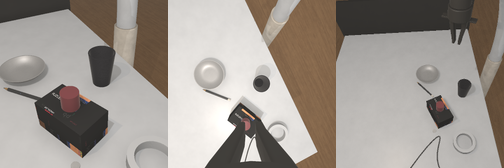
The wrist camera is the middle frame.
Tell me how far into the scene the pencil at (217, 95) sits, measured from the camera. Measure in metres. 0.525 metres
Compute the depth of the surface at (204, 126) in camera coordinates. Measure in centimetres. 54.0 centimetres
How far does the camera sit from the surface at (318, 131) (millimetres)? 1389 millimetres
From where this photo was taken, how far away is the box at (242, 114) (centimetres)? 47.4 centimetres
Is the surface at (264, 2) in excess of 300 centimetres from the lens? no
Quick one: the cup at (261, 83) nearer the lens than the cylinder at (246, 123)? no
